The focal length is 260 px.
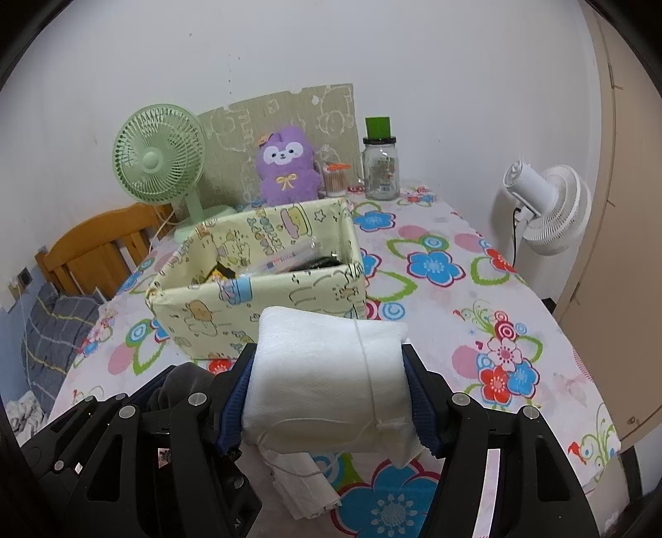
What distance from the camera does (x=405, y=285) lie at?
0.988 ft

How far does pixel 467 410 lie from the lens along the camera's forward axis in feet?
0.212

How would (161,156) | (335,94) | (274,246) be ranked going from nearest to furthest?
1. (274,246)
2. (161,156)
3. (335,94)

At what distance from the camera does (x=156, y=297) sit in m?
0.182

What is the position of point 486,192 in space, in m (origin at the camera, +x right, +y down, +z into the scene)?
(0.499, -0.289, 0.657)

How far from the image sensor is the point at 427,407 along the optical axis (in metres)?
0.072

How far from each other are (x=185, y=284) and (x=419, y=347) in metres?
0.252

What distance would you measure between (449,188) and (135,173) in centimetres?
79.6

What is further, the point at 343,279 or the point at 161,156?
the point at 161,156

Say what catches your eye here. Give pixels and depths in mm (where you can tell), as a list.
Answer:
- white fan [546, 207]
- box [257, 302]: 190 mm
- folded white cloth [306, 484]: 129 mm

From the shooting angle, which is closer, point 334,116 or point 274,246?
point 274,246

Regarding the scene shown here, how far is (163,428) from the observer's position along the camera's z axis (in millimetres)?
59

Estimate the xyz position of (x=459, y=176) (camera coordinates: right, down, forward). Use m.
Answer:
(0.384, -0.314, 0.631)

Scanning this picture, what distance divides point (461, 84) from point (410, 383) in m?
0.760

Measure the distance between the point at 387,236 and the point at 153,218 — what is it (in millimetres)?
655

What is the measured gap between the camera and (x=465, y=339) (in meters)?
0.225

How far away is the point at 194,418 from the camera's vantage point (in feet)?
0.204

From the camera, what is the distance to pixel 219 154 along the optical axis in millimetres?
568
